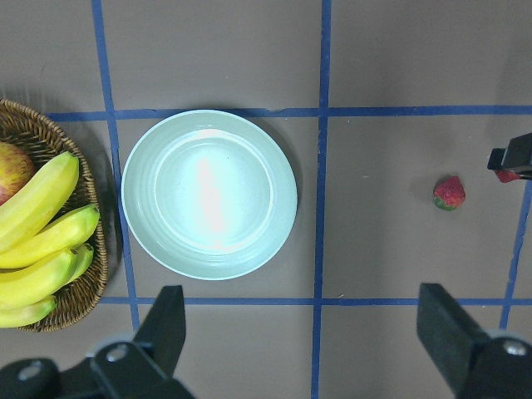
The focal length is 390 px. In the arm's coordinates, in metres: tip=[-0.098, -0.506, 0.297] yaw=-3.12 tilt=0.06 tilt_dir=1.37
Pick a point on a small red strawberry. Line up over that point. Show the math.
Small red strawberry: at (450, 194)
Spot straight below the gripper: (291, 168)
Error right in the picture ≈ 0.172 m
Error up in the picture ≈ -0.031 m
Picture right, in the arm's axes = (cos(yaw), sin(yaw)) = (cos(-3.12), sin(-3.12)) = (-1.000, -0.022)
Picture up, in the arm's axes = (-sin(yaw), cos(yaw)) = (0.022, -1.000)
Move = error right · picture right + error up · picture up = 0.172 · (-1.000, -0.022) + (-0.031) · (0.022, -1.000) = (-0.173, 0.027) m
Goal = tip + move = (-0.098, -0.506) + (-0.173, 0.027) = (-0.271, -0.479) m
Distance to move = √((-0.173)² + 0.027²) = 0.175 m
Already lined up (within 0.02 m)? 0.175 ≥ 0.02, so no
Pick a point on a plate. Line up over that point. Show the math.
Plate: at (209, 191)
Spot straight below the gripper: (291, 168)
Error right in the picture ≈ -0.095 m
Error up in the picture ≈ -0.029 m
Picture right, in the arm's axes = (cos(yaw), sin(yaw)) = (cos(-3.12), sin(-3.12)) = (-1.000, -0.022)
Picture up, in the arm's axes = (-sin(yaw), cos(yaw)) = (0.022, -1.000)
Move = error right · picture right + error up · picture up = -0.095 · (-1.000, -0.022) + (-0.029) · (0.022, -1.000) = (0.094, 0.031) m
Goal = tip + move = (-0.098, -0.506) + (0.094, 0.031) = (-0.004, -0.475) m
Distance to move = √(0.094² + 0.031²) = 0.099 m
Already lined up (within 0.02 m)? 0.099 ≥ 0.02, so no
